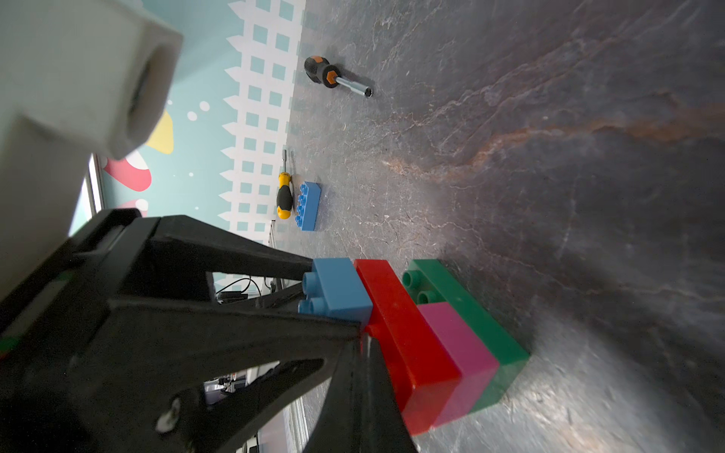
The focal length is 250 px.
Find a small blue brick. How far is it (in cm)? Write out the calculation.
Location: (337, 290)
Endpoints: (303, 281), (367, 293)
Apparent size = √((367 − 303)² + (293 − 281)²) = 65 px
True size ≈ 3.0 cm
Distance from the camera = focal length × true size ÷ apparent size = 250 × 3.0 ÷ 65 = 11.5 cm
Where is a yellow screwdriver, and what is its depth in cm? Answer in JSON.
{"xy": [284, 196], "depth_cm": 53.7}
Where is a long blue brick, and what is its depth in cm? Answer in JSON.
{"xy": [307, 205], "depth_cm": 37.8}
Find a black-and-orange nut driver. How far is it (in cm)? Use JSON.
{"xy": [325, 72], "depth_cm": 31.9}
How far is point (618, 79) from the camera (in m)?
0.09
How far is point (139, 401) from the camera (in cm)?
7.1
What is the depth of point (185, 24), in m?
0.54
